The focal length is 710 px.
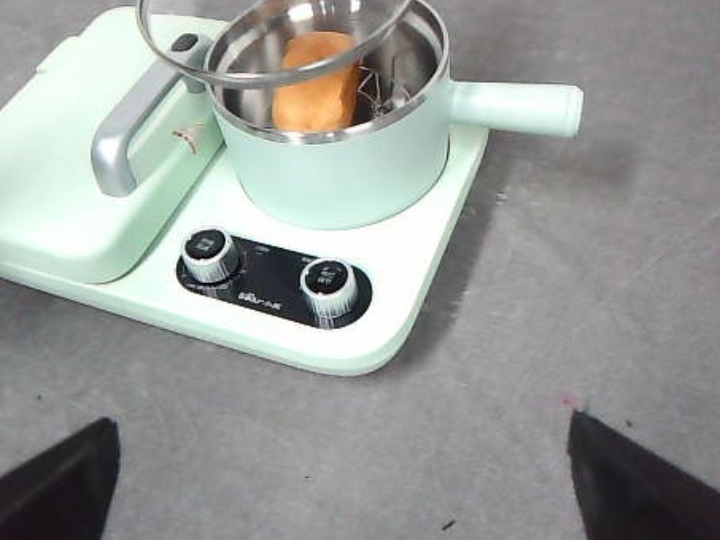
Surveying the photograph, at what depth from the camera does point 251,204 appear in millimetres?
499

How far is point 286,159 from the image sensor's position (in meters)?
0.430

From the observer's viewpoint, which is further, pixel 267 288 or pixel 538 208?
pixel 538 208

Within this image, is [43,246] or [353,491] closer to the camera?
[353,491]

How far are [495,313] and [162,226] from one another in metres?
0.234

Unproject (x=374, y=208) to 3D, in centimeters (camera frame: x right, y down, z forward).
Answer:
(0.9, -4.0, 46.5)

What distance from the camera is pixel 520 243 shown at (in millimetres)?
520

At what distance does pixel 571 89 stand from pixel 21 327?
41.5 cm

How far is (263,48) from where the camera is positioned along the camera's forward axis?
1.559ft

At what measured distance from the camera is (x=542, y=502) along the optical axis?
16.02 inches

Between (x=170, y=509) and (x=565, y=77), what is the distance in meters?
0.468

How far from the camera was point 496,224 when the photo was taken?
53.4 cm

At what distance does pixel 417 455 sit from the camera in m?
0.431

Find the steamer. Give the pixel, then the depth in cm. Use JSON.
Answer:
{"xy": [331, 143], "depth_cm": 41.4}

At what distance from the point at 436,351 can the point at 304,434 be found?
0.102m

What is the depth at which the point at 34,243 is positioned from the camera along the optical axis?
0.460m

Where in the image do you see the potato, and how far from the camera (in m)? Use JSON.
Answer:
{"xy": [320, 84], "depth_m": 0.445}

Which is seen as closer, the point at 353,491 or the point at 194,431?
the point at 353,491

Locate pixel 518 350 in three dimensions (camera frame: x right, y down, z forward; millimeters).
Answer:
(103, 52, 468)
